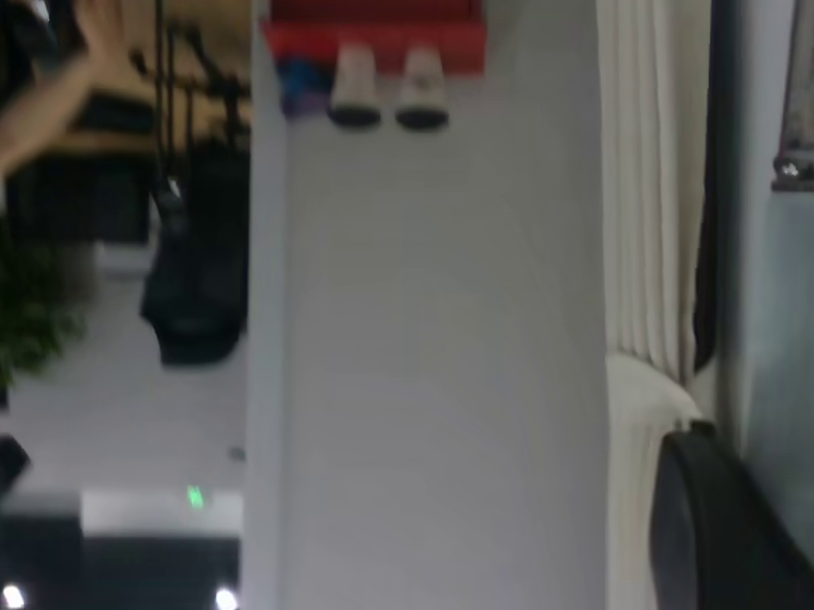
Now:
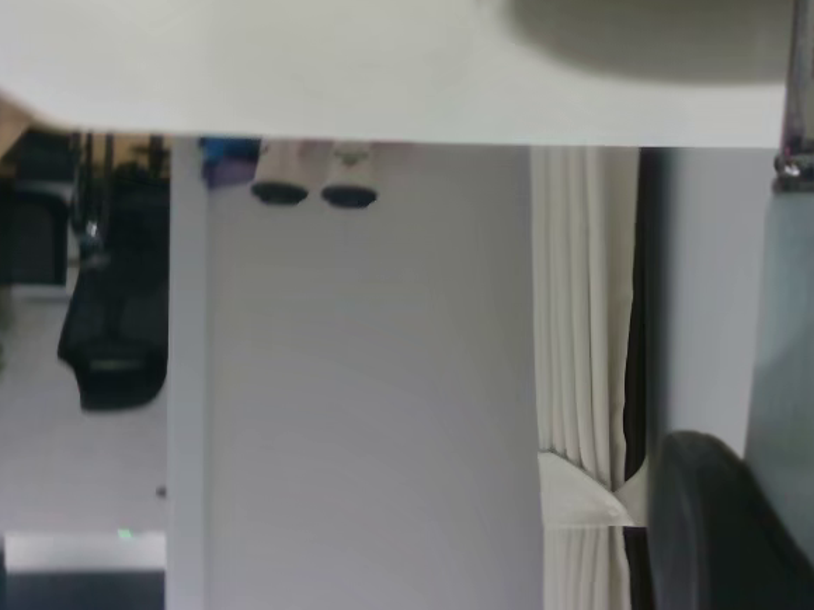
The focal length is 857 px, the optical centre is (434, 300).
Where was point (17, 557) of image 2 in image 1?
[93, 518]
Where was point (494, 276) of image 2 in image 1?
[563, 198]
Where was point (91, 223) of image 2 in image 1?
[172, 180]
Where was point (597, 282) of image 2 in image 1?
[667, 178]
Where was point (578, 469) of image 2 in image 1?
[647, 364]
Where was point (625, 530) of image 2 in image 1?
[692, 423]
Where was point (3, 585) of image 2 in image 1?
[78, 549]
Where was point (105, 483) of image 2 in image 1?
[181, 449]
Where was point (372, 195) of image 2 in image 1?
[444, 116]
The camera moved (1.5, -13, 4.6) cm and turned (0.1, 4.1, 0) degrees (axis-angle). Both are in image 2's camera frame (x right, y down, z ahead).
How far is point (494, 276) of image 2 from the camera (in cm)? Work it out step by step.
Same point in image 1: (563, 198)
Lens distortion: small
Without the rotation = (563, 198) rotated by (-0.1, -4.1, 0) degrees = (501, 200)
Shift in y = 200 - 276 = -76 px
Pixels from centre = 200 - 300 = -100 px
Depth = (focal length * move down - pixels from centre * move ahead) / shift = (857 * (-13) - (-100) * 4.6) / (-76) = (-11141 - (-460)) / (-76) = -10681 / (-76) = 140.5 cm
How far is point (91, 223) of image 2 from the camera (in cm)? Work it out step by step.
Same point in image 1: (172, 180)
Lens distortion: small
Without the rotation = (172, 180) rotated by (-0.1, -4.1, 0) degrees = (103, 179)
Shift in y = 179 - 223 = -44 px
Pixels from centre = 179 - 300 = -121 px
Depth = (focal length * move down - pixels from centre * move ahead) / shift = (857 * (-13) - (-121) * 4.6) / (-44) = (-11141 - (-556.6)) / (-44) = -10584.4 / (-44) = 240.6 cm
